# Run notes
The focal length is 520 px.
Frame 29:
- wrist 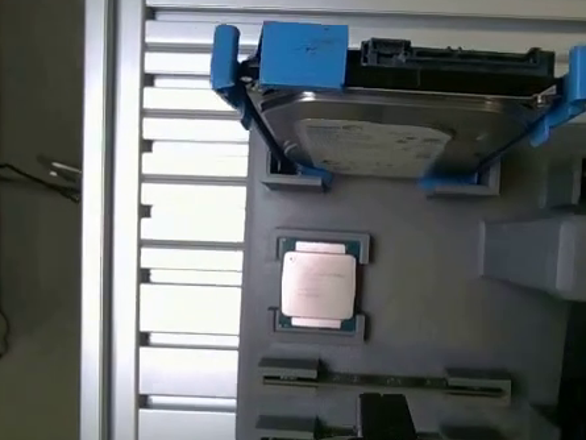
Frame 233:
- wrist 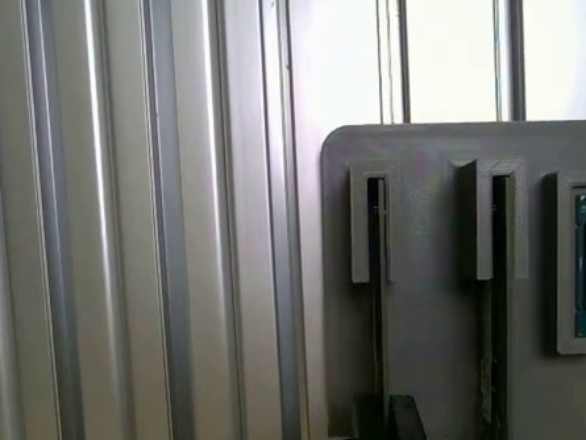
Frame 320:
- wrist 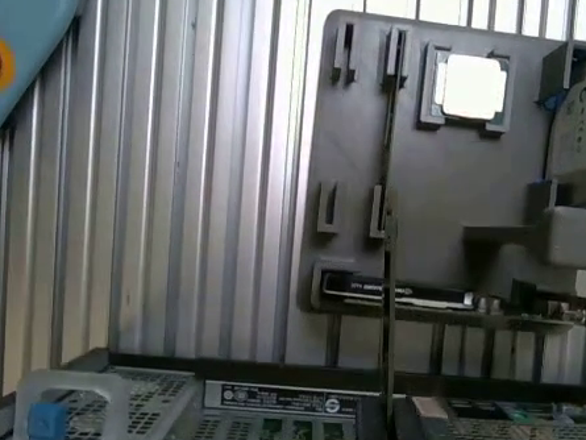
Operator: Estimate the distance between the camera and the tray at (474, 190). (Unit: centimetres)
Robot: 37.2
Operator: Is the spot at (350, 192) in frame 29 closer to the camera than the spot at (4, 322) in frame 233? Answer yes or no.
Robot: no
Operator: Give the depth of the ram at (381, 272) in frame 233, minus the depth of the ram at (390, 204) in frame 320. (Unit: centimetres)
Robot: -20.7
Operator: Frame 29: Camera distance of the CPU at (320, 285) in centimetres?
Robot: 29.6
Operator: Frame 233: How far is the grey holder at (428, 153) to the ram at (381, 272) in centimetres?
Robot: 4.6
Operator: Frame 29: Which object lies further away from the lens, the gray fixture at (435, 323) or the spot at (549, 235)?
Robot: gray fixture at (435, 323)
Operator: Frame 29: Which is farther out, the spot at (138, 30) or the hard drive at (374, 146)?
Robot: spot at (138, 30)
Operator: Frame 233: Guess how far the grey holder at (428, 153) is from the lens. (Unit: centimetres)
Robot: 17.0
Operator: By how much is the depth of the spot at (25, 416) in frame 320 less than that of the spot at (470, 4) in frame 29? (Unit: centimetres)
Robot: 9.0
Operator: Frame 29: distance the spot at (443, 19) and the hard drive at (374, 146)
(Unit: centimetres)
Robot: 14.4
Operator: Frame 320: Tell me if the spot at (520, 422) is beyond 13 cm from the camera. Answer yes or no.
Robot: yes
